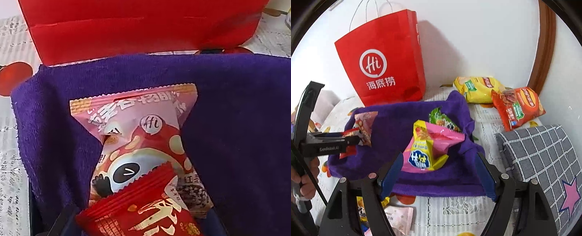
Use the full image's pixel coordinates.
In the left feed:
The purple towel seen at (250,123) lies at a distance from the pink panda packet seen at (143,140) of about 5 inches.
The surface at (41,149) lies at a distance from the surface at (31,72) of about 5 inches.
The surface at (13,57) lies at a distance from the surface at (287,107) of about 11 inches.
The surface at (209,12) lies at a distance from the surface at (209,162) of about 5 inches.
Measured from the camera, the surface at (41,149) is 6 inches away.
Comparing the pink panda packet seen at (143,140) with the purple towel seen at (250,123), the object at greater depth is the purple towel.
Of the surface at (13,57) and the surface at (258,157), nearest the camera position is the surface at (258,157).
